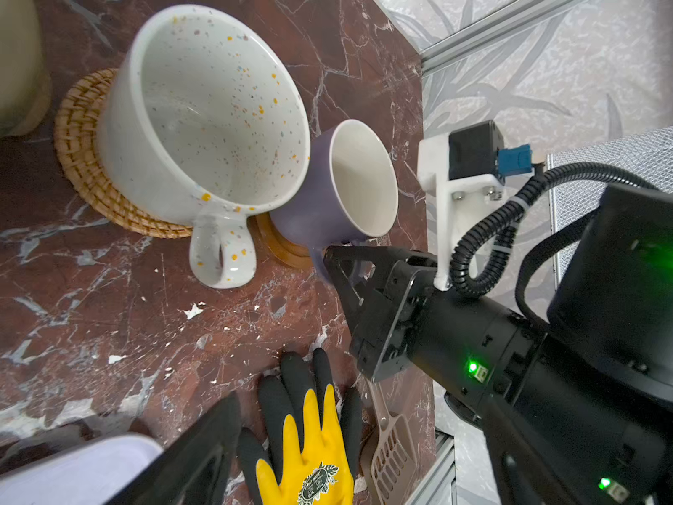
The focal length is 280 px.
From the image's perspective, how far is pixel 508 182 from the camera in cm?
16.7

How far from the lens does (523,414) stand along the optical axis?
0.120 meters

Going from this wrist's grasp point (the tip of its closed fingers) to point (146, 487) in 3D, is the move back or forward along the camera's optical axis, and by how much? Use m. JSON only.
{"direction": "back", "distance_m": 0.031}

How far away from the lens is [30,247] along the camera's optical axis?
0.167 metres

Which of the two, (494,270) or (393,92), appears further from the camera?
(393,92)

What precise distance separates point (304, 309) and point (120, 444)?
162 mm

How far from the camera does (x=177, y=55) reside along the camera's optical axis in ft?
0.511

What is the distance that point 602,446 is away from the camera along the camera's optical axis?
101 millimetres

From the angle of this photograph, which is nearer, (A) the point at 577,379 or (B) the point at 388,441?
(A) the point at 577,379

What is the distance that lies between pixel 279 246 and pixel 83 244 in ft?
0.425

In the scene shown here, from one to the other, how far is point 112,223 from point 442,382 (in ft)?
0.724

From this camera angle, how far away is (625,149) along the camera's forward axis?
13.15 inches

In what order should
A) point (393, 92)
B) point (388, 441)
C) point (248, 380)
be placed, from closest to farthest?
point (248, 380)
point (388, 441)
point (393, 92)

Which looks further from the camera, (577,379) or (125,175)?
(125,175)

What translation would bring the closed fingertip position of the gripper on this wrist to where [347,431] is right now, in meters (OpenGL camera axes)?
(0.006, -0.128, -0.209)

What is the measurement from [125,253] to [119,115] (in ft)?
0.321

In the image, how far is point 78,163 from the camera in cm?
17.9

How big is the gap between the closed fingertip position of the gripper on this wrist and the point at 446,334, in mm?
77

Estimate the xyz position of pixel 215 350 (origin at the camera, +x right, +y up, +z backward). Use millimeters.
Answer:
(-94, -72, -234)

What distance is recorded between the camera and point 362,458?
34.1 centimetres

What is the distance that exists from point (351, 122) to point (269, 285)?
0.501 ft

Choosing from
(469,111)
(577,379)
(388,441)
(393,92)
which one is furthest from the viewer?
(469,111)

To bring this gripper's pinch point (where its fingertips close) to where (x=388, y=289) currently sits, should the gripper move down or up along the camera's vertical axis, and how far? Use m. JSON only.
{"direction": "up", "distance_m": 0.032}

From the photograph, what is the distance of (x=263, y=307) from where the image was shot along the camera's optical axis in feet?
0.874

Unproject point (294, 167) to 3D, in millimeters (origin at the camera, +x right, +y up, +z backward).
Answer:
(-25, 50, -180)

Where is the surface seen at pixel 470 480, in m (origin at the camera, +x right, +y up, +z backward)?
(0.266, -0.421, -0.538)

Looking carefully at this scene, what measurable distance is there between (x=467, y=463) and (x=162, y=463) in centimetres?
65.9
